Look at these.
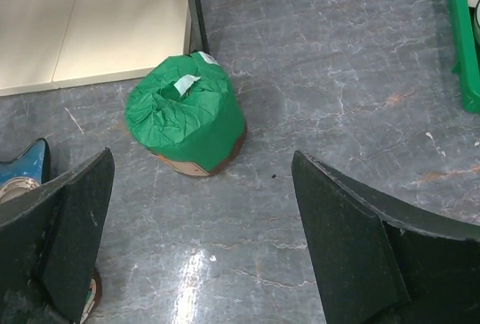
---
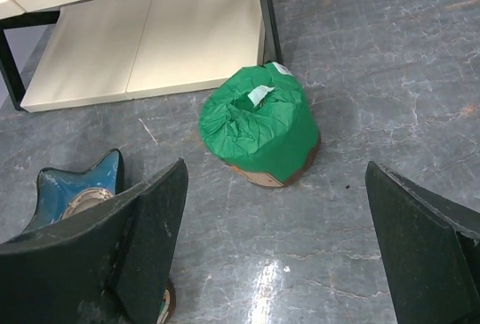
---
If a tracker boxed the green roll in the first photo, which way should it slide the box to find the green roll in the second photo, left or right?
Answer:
right
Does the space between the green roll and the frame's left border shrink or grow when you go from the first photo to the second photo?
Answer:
grow
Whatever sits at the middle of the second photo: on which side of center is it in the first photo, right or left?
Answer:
left
